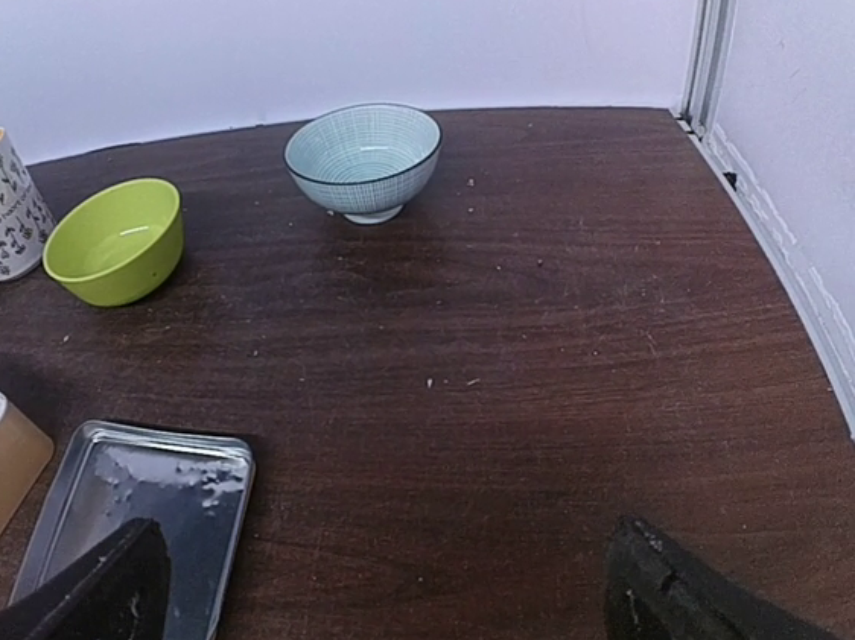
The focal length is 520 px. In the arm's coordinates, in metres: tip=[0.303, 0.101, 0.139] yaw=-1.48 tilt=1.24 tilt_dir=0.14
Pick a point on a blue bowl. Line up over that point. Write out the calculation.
Blue bowl: pixel (365, 158)
Spot straight below the gripper: (426, 634)
Offset right in the picture ≈ -0.024 m
Offset up in the picture ≈ 0.325 m
Picture right, in the arm's axes = (cos(yaw), sin(yaw)) = (cos(-1.48), sin(-1.48)) = (0.091, -0.996)
Picture up, in the arm's axes = (-sin(yaw), cos(yaw)) = (0.996, 0.091)
Move = offset right * picture right + offset up * picture up = -0.024 * (0.091, -0.996) + 0.325 * (0.996, 0.091) = (0.322, 0.053) m
Target = tip + move = (0.303, 0.101) + (0.322, 0.053) = (0.625, 0.154) m
Length of the move = sqrt(0.322^2 + 0.053^2) = 0.326 m
Lined up already (within 0.02 m)? 0.326 >= 0.02, so no
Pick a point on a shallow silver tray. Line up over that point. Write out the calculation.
Shallow silver tray: pixel (122, 472)
Spot straight below the gripper: (426, 634)
Offset right in the picture ≈ -0.163 m
Offset up in the picture ≈ 0.079 m
Picture right, in the arm's axes = (cos(yaw), sin(yaw)) = (cos(-1.48), sin(-1.48)) = (0.091, -0.996)
Picture up, in the arm's axes = (-sin(yaw), cos(yaw)) = (0.996, 0.091)
Move = offset right * picture right + offset up * picture up = -0.163 * (0.091, -0.996) + 0.079 * (0.996, 0.091) = (0.064, 0.170) m
Target = tip + move = (0.303, 0.101) + (0.064, 0.170) = (0.367, 0.271) m
Length of the move = sqrt(0.064^2 + 0.170^2) = 0.182 m
Lined up already (within 0.02 m)? 0.182 >= 0.02, so no
